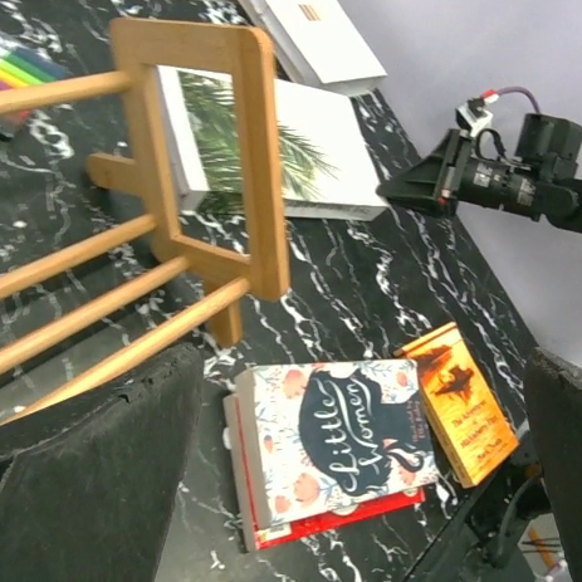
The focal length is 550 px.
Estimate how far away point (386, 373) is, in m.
0.56
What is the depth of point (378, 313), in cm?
66.1
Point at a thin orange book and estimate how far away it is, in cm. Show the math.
Position in the image: (469, 424)
Edges: (423, 337), (493, 469)
Apparent size = sqrt((493 - 423)**2 + (469 - 337)**2) = 149 px
True size ~ 17.6 cm
Depth = focal length * true size / apparent size = 550 * 17.6 / 149 = 65.0 cm
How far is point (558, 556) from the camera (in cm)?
66.5
